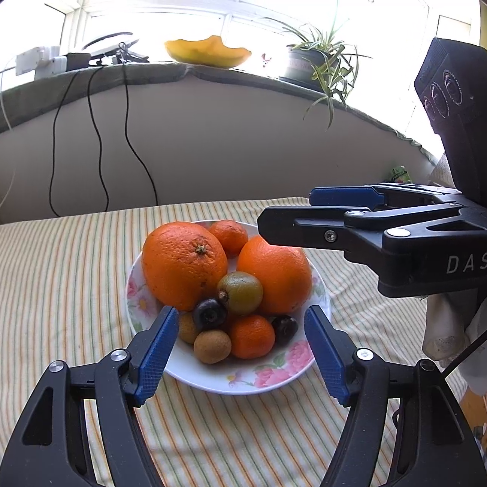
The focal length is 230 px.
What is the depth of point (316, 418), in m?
0.140
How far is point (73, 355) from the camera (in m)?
0.136
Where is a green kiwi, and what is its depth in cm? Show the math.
Position in the image: (240, 292)
Endpoints: (228, 273), (254, 312)
Apparent span = √((254 − 228)² + (312 − 273)²) = 47 px
Real span ≈ 3.3 cm
Distance = focal length × real span / apparent span = 230 × 3.3 / 47 = 16.1 cm
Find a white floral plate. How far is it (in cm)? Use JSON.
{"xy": [246, 378], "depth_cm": 14.0}
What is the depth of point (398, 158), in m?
0.636
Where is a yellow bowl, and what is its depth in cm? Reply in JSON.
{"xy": [208, 52], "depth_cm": 29.0}
